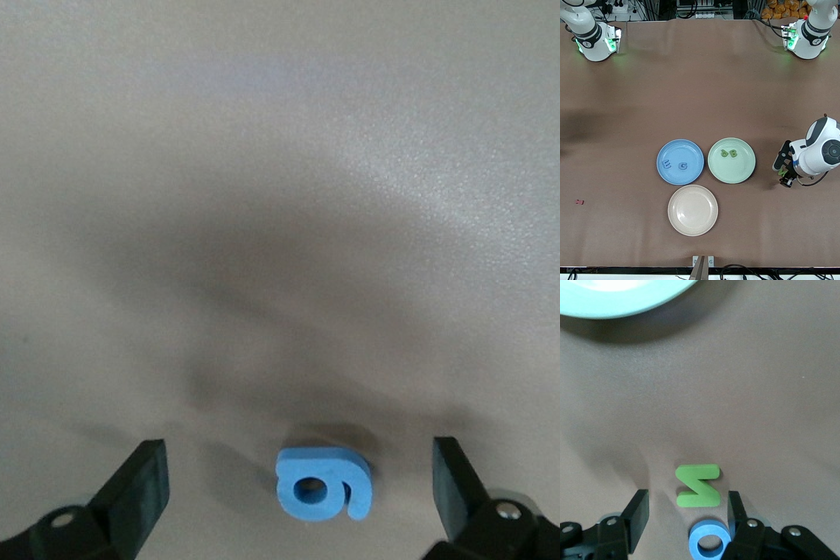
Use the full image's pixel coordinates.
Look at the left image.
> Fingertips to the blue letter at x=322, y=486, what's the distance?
That's about 16 mm.
